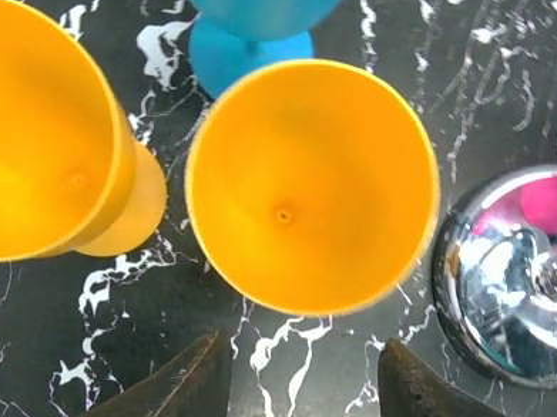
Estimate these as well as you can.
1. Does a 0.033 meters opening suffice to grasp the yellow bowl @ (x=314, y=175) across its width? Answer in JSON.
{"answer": false}
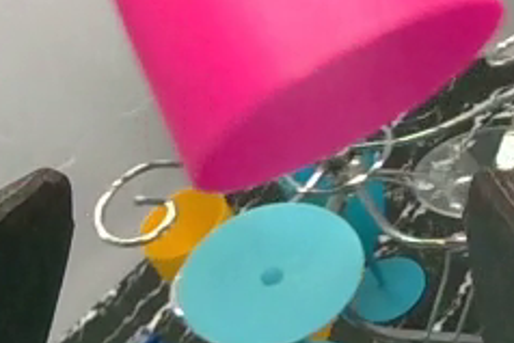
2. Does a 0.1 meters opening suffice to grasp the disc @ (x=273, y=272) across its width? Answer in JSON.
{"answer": true}
